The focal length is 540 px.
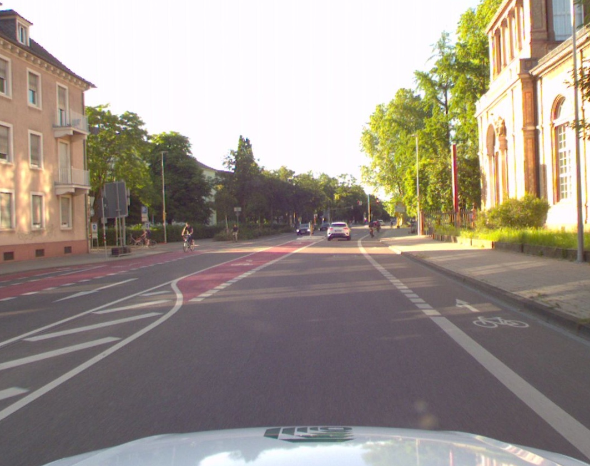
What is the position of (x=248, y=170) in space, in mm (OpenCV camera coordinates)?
(-5329, -7073, 60962)

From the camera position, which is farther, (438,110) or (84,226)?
(438,110)

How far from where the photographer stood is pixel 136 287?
1349 cm

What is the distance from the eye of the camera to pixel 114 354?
642 centimetres

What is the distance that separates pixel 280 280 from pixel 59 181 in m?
23.2

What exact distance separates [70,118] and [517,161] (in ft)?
93.4

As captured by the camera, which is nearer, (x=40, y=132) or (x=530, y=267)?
(x=530, y=267)

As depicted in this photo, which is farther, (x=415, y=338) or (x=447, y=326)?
(x=447, y=326)

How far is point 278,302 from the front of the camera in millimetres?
10418

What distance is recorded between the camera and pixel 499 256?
18.4 meters

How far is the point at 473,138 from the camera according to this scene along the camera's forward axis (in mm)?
50959

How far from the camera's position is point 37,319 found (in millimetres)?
8998

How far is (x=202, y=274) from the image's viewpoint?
53.7 feet

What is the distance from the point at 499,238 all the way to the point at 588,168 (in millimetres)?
7396

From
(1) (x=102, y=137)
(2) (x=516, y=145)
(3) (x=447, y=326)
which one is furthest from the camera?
(1) (x=102, y=137)

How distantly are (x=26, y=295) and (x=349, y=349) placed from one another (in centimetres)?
957

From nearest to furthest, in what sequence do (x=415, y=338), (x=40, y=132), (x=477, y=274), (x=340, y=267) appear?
(x=415, y=338)
(x=477, y=274)
(x=340, y=267)
(x=40, y=132)

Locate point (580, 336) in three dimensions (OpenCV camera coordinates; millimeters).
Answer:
(3838, 1371, 7242)

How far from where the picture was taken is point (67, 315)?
932cm

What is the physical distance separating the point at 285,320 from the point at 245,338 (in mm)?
1388

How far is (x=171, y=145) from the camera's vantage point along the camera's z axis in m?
68.0

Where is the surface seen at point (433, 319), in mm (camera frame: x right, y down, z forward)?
(2165, 1337, 8457)

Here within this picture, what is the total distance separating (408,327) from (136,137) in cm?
4513
